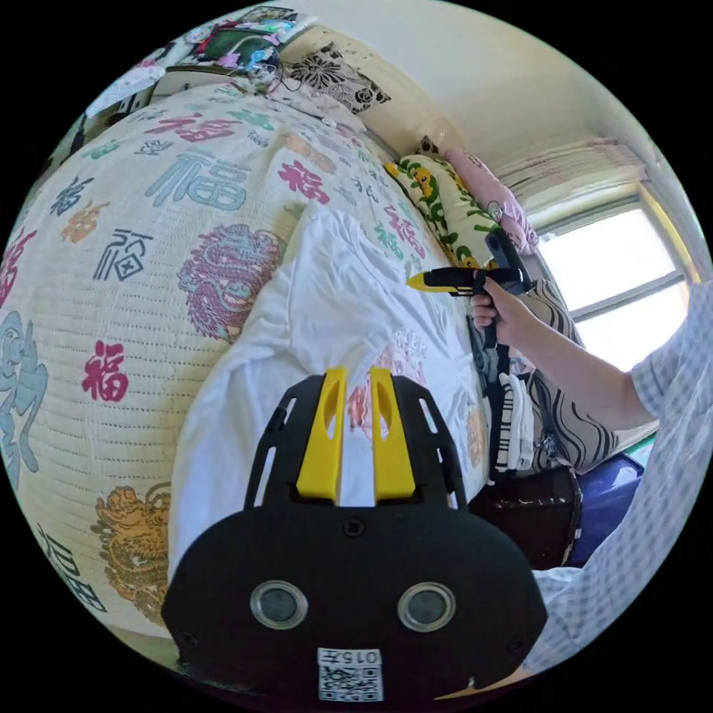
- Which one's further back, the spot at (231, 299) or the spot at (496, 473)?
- the spot at (496, 473)
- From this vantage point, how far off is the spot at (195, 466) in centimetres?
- 13.5 centimeters
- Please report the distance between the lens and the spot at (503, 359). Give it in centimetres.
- 78.4 centimeters
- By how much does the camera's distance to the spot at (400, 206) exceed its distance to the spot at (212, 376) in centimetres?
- 56.3 centimeters
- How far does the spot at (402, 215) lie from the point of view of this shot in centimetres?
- 68.8 centimeters
